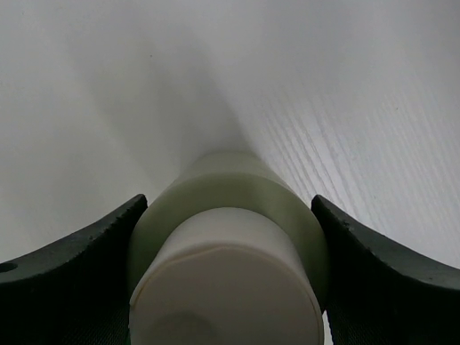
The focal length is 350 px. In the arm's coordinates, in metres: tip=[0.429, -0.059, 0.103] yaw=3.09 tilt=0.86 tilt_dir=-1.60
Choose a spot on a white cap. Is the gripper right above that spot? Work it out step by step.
White cap: at (223, 295)
Going straight down, the gripper lands at: (229, 201)
Gap right in the picture ≈ 0.001 m
Gap up in the picture ≈ -0.011 m
Picture right, in the arm's axes = (cos(yaw), sin(yaw)) = (cos(3.09), sin(3.09)) = (-0.999, 0.052)
Picture up, in the arm's axes = (-sin(yaw), cos(yaw)) = (-0.052, -0.999)
Move = gap right · picture right + gap up · picture up = 0.001 · (-0.999, 0.052) + (-0.011) · (-0.052, -0.999) = (0.000, 0.011) m
Target = tip + move = (0.429, -0.059) + (0.000, 0.011) = (0.429, -0.048) m
Distance to move = √(0.000² + 0.011²) = 0.011 m
Lined up (within 0.02 m)? 0.011 < 0.02, so yes
